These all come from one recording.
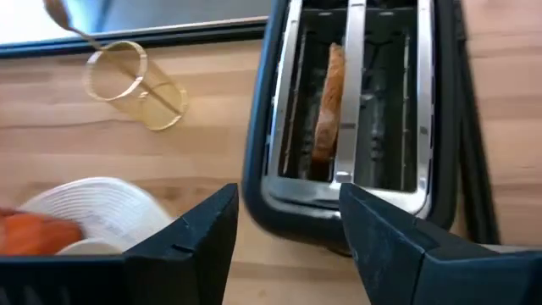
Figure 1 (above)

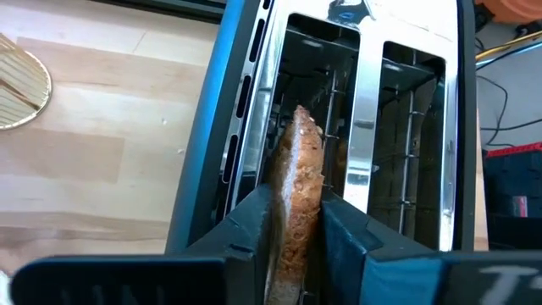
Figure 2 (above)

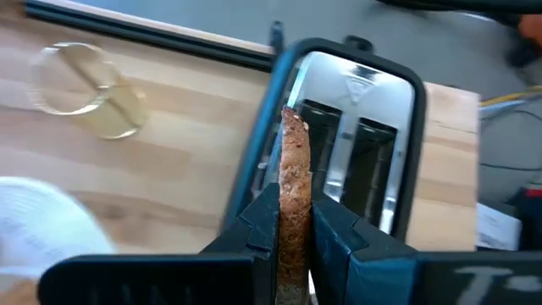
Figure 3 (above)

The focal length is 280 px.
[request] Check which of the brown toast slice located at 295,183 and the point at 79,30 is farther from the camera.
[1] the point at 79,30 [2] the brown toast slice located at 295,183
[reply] 1
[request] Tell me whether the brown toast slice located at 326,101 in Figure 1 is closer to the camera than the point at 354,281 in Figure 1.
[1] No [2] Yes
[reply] 2
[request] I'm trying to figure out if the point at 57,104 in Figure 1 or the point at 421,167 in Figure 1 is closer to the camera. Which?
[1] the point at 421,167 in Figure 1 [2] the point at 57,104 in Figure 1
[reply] 1
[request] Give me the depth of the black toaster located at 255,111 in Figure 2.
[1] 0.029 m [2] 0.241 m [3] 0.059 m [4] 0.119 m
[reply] 4
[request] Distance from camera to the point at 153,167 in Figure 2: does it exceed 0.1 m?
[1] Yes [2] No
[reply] 1
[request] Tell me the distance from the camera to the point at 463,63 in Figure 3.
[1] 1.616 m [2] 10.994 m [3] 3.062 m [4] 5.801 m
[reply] 1
